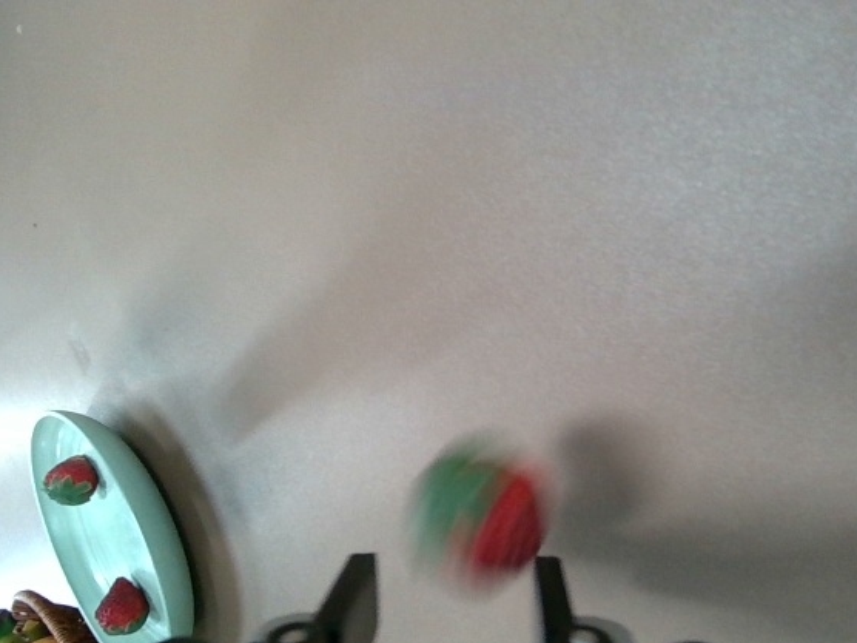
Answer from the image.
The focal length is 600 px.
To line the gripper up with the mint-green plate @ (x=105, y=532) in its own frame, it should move 11.4 inches left and 3.9 inches down.
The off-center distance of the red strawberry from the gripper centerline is 0.3 inches right.
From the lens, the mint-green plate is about 18.1 inches away.
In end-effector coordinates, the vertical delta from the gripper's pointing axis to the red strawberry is 0.8 inches up.
